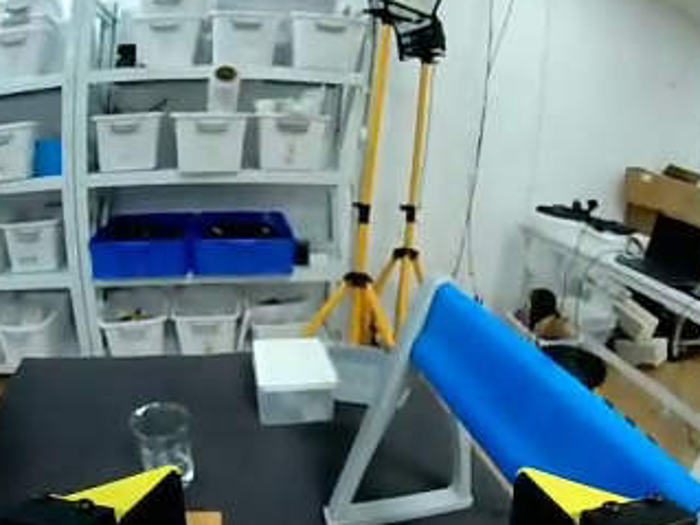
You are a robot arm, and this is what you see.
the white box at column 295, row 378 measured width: 10 centimetres
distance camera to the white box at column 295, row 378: 60 centimetres
